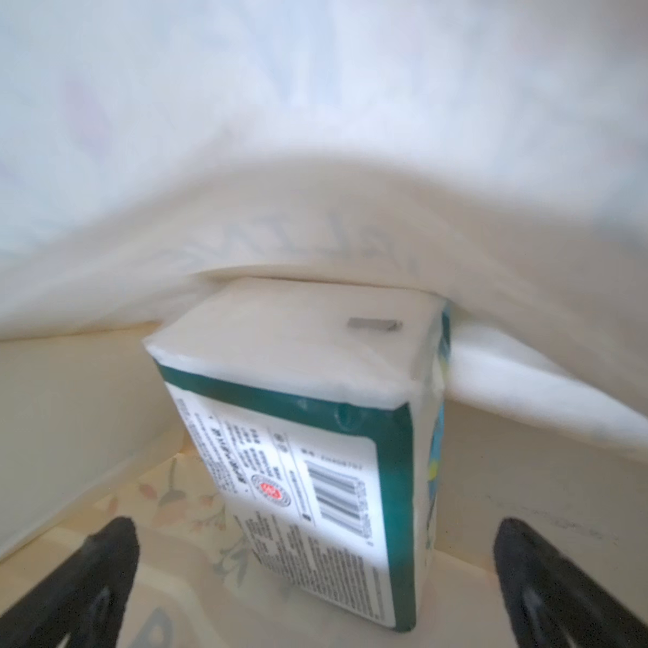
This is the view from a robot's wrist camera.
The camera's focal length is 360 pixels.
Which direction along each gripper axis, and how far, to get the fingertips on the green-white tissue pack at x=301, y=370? 0.1 in to the left, 1.4 in up and 0.7 in forward
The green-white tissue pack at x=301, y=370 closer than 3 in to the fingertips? yes
